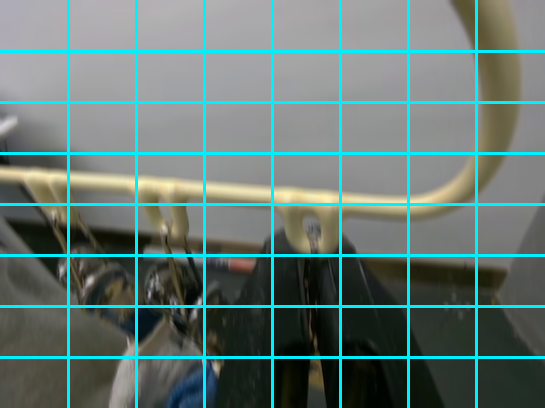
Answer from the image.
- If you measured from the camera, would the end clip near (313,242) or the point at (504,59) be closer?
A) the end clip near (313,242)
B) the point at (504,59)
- B
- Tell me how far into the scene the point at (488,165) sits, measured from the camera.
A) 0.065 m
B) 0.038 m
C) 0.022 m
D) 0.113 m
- A
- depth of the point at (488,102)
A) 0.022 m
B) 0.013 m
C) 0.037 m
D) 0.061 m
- D
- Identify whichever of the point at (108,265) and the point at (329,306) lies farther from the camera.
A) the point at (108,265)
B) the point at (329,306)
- A
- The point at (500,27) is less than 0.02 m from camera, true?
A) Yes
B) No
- B
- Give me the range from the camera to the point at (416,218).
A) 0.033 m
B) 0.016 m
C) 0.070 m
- C
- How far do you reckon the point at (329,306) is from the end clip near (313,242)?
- 0.017 m.
